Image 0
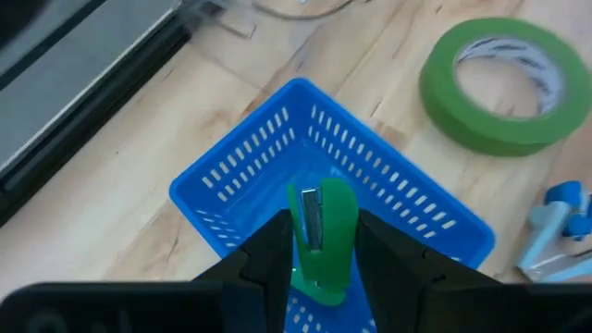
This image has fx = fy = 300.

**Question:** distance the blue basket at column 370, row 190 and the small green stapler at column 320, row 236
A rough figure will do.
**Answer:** 125 millimetres

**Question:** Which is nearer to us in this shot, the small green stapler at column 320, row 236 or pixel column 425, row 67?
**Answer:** the small green stapler at column 320, row 236

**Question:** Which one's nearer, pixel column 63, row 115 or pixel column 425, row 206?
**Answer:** pixel column 425, row 206

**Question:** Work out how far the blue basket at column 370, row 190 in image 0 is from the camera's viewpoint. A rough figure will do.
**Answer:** 216 millimetres

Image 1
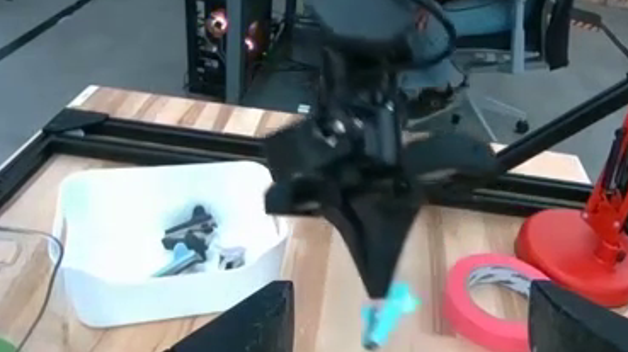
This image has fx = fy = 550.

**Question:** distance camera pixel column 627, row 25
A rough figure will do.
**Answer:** 4268 millimetres

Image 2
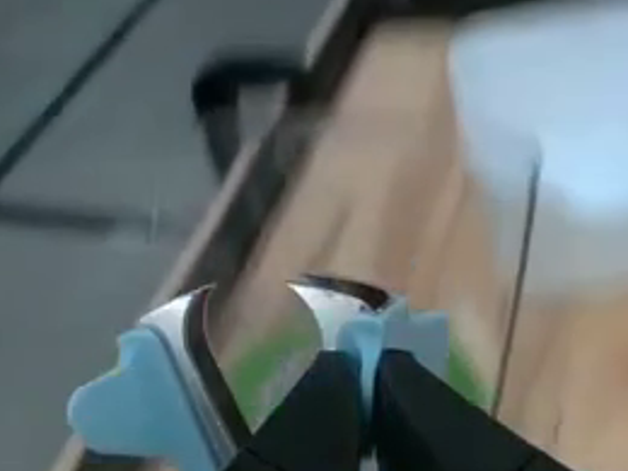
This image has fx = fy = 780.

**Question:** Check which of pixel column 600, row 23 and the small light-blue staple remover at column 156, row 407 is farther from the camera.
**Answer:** pixel column 600, row 23

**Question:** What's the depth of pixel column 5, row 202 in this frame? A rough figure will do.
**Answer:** 2017 millimetres

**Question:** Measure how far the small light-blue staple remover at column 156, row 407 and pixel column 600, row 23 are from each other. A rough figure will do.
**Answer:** 371 millimetres

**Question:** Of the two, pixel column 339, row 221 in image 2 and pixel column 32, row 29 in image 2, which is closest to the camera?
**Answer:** pixel column 339, row 221 in image 2

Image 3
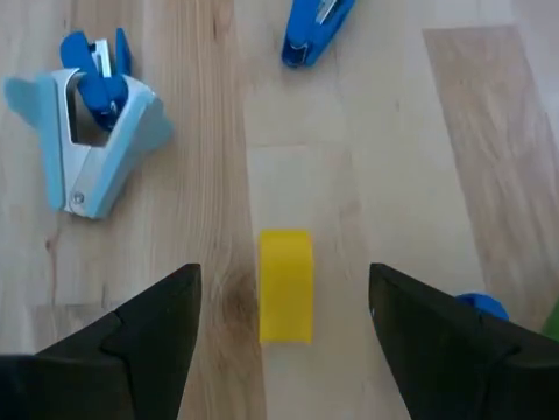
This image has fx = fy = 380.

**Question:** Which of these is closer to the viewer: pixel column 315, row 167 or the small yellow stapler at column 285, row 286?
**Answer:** the small yellow stapler at column 285, row 286

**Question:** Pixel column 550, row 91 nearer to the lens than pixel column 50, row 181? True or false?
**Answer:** false

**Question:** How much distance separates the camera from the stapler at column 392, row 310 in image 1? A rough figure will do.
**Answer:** 413 millimetres

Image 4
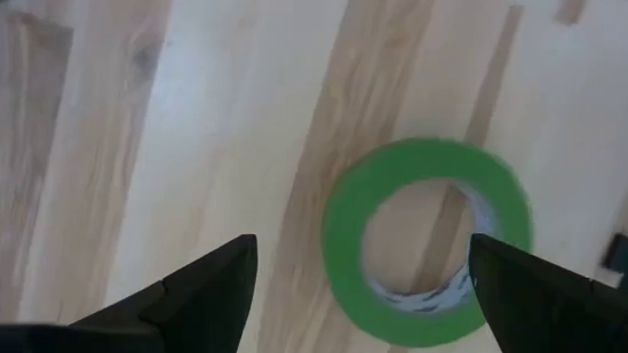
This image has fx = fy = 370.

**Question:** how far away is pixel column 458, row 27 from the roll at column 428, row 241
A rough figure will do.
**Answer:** 133 millimetres

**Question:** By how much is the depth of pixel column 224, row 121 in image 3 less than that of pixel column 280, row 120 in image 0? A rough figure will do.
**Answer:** 47 millimetres

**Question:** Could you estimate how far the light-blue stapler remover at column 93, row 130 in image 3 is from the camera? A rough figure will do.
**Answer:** 153 millimetres

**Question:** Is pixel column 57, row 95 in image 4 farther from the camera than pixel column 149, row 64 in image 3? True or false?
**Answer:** true

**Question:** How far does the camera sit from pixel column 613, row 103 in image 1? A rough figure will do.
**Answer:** 578 millimetres

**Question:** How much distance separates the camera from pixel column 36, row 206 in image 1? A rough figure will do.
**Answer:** 629 millimetres

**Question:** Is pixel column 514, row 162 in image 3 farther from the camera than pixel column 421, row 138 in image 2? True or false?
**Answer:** false

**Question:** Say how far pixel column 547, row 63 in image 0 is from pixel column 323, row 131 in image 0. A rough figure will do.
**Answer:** 192 millimetres

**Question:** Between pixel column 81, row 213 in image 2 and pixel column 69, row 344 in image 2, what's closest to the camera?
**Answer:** pixel column 69, row 344 in image 2

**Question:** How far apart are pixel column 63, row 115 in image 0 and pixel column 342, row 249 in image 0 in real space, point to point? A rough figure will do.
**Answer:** 263 millimetres

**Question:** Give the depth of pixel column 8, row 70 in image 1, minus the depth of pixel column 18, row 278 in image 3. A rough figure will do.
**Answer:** 2686 millimetres

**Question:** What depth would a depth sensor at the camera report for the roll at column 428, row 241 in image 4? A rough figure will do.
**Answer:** 226 millimetres

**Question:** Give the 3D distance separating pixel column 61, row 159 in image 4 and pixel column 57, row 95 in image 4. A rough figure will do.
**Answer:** 36 millimetres

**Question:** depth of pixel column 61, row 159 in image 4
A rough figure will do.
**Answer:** 221 millimetres

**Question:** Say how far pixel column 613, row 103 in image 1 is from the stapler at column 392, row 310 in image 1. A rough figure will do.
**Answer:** 363 millimetres

